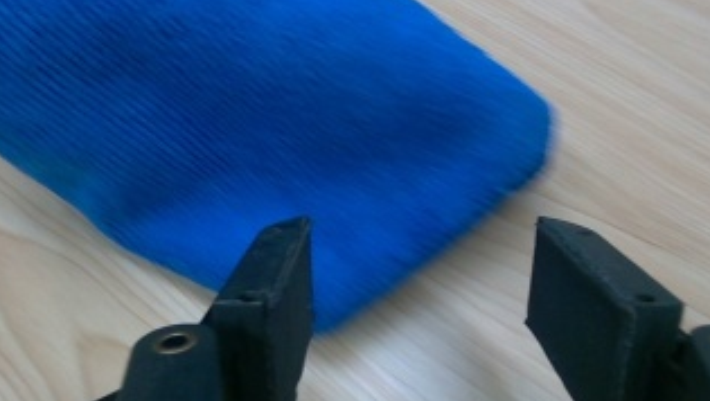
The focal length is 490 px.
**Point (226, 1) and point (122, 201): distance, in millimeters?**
approx 61 mm

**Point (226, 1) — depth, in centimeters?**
That's 12 cm.

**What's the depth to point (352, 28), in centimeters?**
Looks like 13 cm.

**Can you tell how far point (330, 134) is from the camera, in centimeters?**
Point (330, 134) sits about 13 cm away.

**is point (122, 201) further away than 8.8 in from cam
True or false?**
False.

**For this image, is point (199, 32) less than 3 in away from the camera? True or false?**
False.

